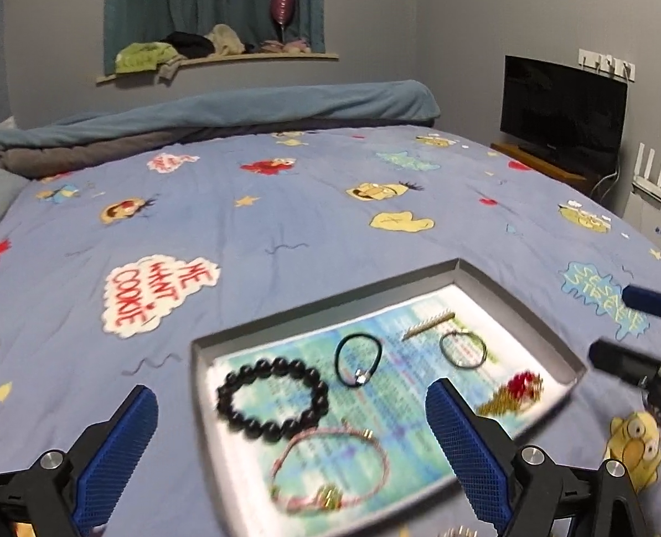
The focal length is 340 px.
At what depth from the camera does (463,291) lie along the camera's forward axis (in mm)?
364

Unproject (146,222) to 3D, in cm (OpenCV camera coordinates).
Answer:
(-31.3, -8.4, 52.3)

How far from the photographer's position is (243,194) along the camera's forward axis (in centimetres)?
62.3

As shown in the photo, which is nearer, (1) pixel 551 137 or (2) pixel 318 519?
(2) pixel 318 519

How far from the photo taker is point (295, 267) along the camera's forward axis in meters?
0.413

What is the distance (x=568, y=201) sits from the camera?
663mm

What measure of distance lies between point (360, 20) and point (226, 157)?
1939 mm

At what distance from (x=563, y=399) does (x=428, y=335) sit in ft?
0.477

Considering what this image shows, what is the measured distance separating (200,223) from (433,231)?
36.4 centimetres

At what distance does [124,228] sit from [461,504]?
23.38 inches

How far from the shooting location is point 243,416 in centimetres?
23.1

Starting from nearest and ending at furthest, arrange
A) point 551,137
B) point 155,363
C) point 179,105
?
point 155,363
point 179,105
point 551,137

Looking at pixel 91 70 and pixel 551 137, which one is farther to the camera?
pixel 91 70

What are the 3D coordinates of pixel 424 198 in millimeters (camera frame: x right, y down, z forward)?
(177, -131, 611)

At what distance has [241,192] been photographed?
62.3 cm

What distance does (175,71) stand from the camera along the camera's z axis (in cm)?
172.7

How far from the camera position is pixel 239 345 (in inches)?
11.37
